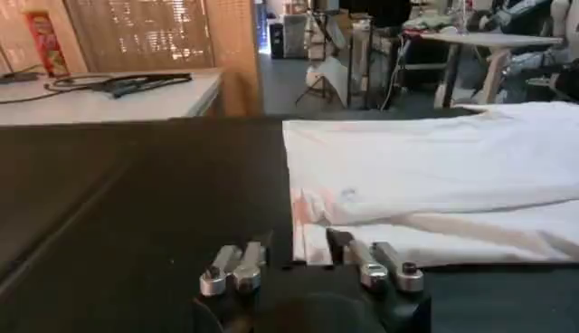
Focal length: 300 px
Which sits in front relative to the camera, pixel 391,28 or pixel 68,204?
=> pixel 68,204
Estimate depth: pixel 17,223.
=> 308 mm
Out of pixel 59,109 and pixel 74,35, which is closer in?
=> pixel 59,109
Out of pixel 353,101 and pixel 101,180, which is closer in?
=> pixel 101,180
